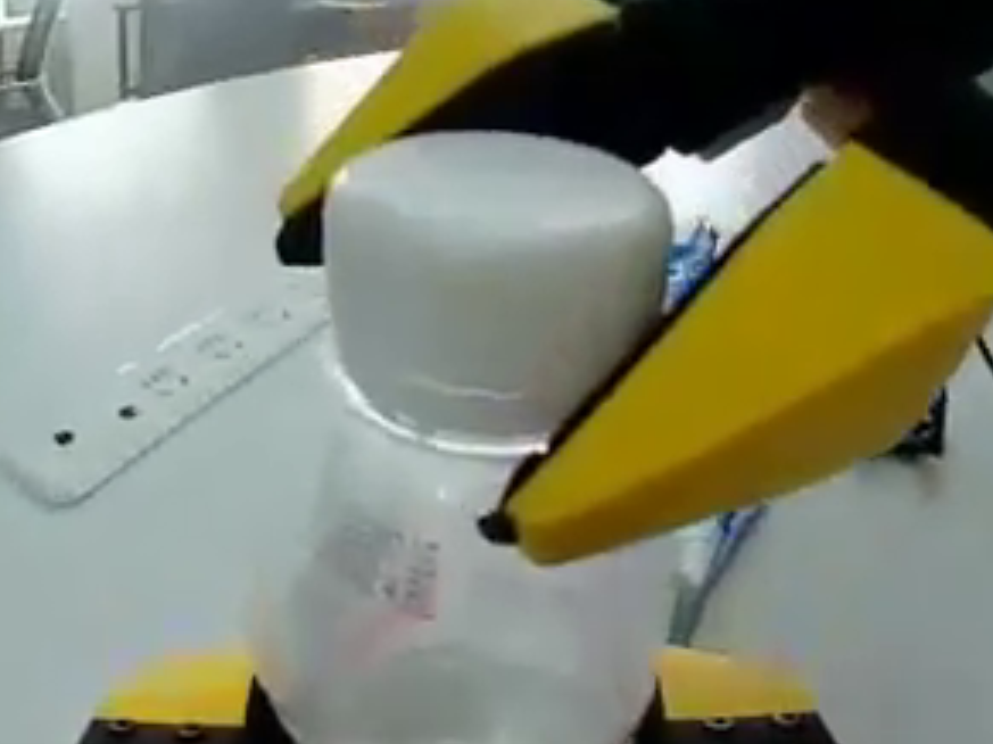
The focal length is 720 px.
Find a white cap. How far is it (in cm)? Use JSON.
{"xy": [499, 247], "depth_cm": 6.0}
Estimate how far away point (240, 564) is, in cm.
24.2
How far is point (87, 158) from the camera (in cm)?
67.0
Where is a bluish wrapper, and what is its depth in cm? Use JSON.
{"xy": [711, 540], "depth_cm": 25.5}
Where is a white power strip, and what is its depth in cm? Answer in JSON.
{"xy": [165, 397], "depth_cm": 32.6}
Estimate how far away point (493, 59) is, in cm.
8.2
